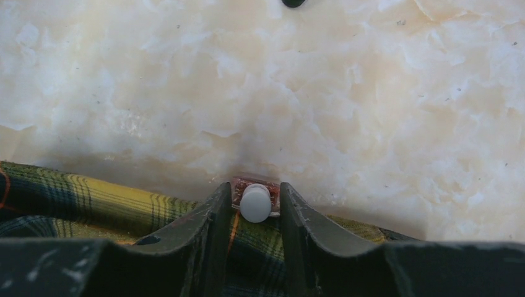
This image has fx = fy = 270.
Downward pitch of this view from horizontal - 89 degrees
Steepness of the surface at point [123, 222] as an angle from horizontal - 9 degrees
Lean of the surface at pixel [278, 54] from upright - 90 degrees
